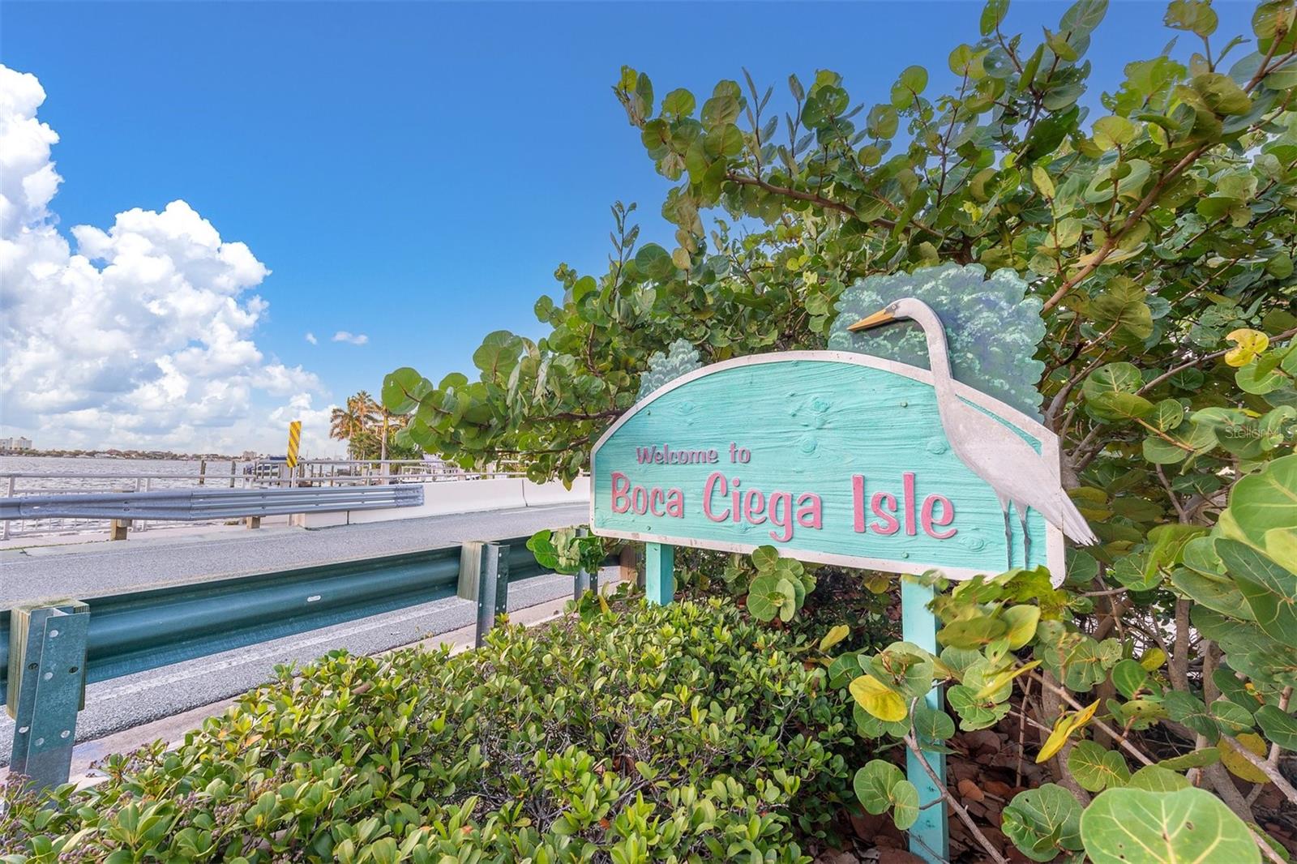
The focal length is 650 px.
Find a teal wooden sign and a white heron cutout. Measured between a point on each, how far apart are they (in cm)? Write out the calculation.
Teal wooden sign: pixel (855, 464), depth ≈ 197.9 cm
White heron cutout: pixel (990, 440), depth ≈ 170.1 cm
Difference across the image ≈ 27.5 cm
Depth difference = 197.9 - 170.1 = 27.8 cm
Straight-line distance = sqrt(difference across the image^2 + depth difference^2) = sqrt(27.5^2 + 27.8^2) = 39.1 cm
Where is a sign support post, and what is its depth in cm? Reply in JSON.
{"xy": [929, 792], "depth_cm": 187.8}
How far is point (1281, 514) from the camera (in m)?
0.973
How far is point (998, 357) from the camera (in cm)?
181.2
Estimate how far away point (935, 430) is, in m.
1.841
